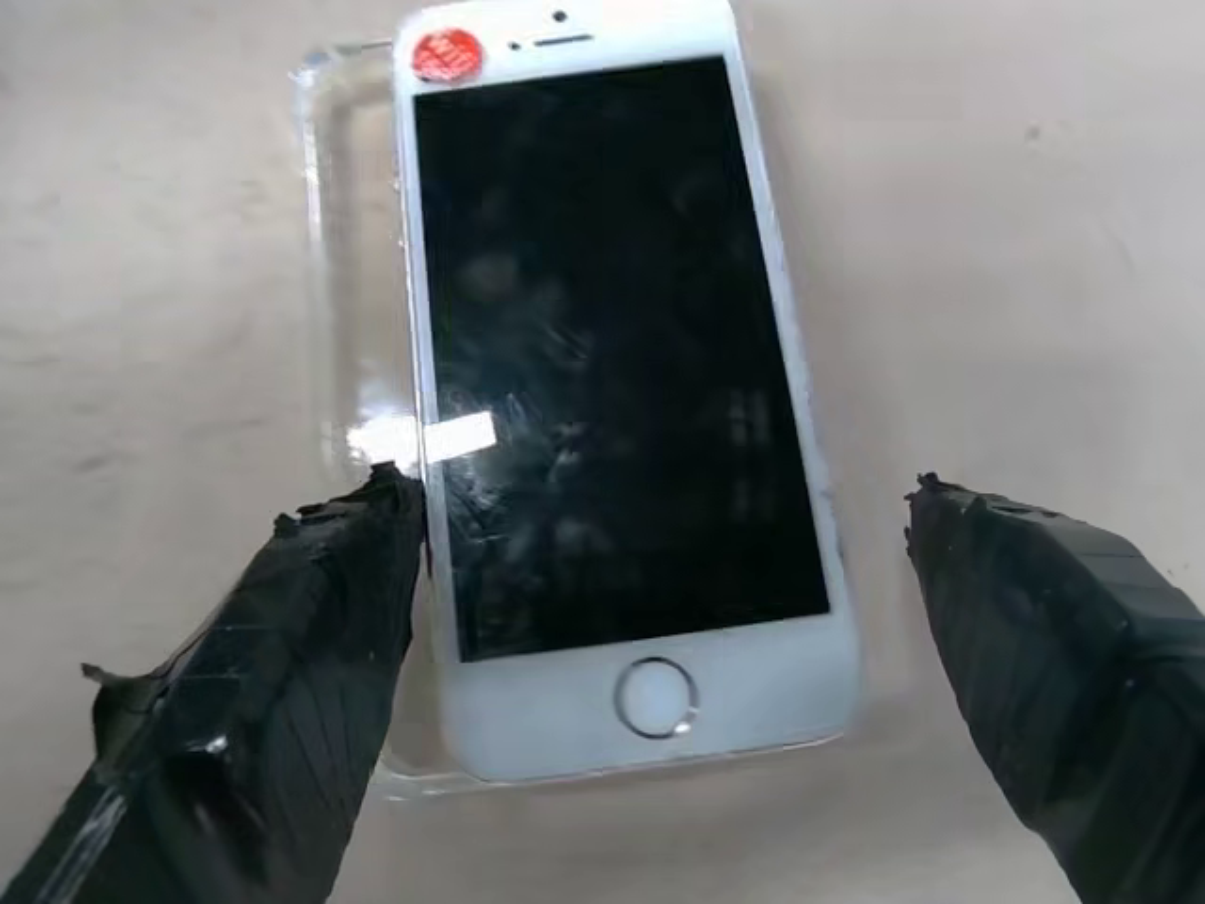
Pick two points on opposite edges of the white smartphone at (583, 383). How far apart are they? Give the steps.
True size ≈ 5.3 cm
Edges: (420, 396), (807, 366)
Size in pixels = sqrt((807 - 420)^2 + (396 - 366)^2) = 388 px
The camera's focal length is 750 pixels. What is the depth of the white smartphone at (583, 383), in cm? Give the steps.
Depth = focal length * true size / size in pixels = 750 * 5.3 / 388 = 10.2 cm
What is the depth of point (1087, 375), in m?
0.118
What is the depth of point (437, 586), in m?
0.094
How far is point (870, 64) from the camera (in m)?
0.132
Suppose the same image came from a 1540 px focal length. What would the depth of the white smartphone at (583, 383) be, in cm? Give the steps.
Depth = focal length * true size / size in pixels = 1540 * 5.3 / 388 = 21.0 cm
